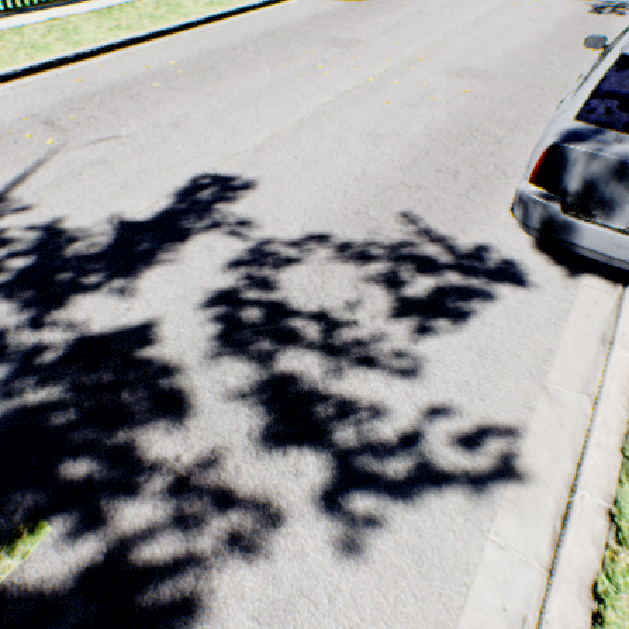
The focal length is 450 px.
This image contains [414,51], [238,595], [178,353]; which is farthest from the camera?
[414,51]

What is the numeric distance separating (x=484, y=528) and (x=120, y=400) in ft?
7.97

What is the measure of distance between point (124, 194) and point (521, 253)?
13.5 feet

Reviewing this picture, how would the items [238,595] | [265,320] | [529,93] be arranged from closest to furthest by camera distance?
1. [238,595]
2. [265,320]
3. [529,93]

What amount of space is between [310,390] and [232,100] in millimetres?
5287

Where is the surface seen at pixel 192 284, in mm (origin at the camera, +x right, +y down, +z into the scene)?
(-1059, -256, 3885)

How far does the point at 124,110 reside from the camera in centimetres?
635

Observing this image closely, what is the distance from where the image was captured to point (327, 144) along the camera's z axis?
584 centimetres

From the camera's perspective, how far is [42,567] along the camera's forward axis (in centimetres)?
234

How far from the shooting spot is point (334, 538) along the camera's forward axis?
2.50 metres

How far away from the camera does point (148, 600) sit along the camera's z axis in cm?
226

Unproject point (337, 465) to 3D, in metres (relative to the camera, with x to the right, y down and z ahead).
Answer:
(0.14, 0.94, 2.80)

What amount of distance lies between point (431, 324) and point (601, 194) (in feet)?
5.44

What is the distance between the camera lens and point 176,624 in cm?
220

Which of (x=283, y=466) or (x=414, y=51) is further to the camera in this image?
(x=414, y=51)

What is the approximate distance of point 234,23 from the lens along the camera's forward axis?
9.75 m

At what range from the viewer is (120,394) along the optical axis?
3.09 m

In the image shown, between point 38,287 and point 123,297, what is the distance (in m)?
0.73

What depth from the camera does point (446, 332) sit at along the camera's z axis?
3617mm

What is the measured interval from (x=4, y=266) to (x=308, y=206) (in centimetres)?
289

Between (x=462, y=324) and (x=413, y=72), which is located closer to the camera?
(x=462, y=324)

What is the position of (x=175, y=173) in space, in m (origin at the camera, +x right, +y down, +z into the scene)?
(-1.60, -1.62, 5.17)

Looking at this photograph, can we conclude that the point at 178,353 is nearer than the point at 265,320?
Yes
